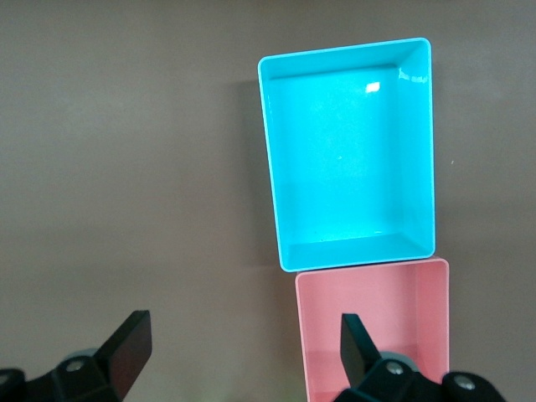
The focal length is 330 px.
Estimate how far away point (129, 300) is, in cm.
62.5
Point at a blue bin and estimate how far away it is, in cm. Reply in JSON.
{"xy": [347, 110], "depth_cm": 56.2}
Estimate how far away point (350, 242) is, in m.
0.58
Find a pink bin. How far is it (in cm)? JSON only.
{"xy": [399, 299], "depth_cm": 60.8}
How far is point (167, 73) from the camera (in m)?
0.56
